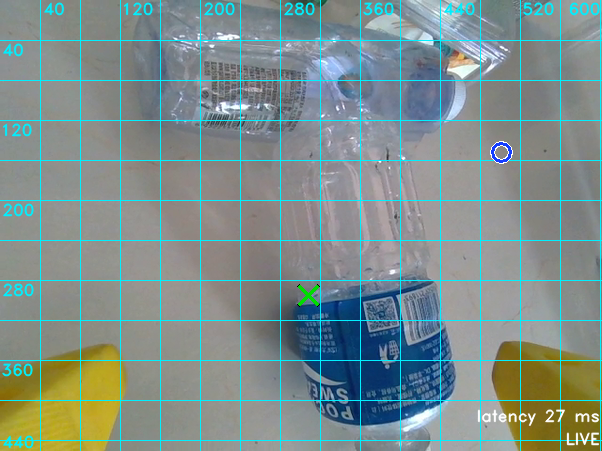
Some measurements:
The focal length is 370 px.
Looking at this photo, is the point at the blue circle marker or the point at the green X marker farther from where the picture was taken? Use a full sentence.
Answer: Of the pair the point at the blue circle marker and the point at the green X marker, the one farther out is the point at the blue circle marker.
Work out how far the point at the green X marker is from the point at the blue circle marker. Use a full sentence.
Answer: A string stretched from the point at the green X marker to the point at the blue circle marker would measure 244 millimeters.
